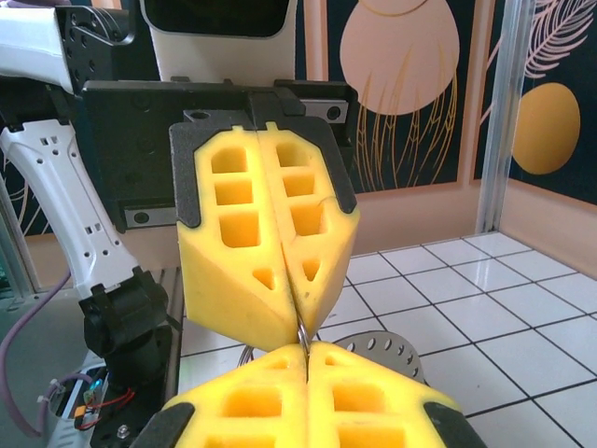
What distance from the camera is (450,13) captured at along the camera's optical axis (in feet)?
2.369

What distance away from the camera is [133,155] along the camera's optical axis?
12.8cm

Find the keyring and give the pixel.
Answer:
[302, 337]

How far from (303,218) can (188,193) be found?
0.104 ft

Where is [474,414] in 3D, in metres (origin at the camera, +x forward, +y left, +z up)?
(0.403, -0.195, -0.207)

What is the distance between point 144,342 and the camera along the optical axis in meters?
0.439

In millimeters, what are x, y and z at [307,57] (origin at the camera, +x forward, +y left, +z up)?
(691, -17, 321)

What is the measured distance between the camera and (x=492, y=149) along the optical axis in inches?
32.83

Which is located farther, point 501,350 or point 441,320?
point 441,320

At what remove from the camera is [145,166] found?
0.133 metres

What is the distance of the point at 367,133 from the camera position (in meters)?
0.769

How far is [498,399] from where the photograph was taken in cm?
42.0

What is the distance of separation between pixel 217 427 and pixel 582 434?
1.562ft

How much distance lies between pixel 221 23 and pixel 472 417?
0.451m

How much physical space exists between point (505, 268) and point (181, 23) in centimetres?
73.4

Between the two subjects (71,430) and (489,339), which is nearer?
(71,430)

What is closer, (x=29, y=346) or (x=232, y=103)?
(x=232, y=103)

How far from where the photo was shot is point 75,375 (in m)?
0.485
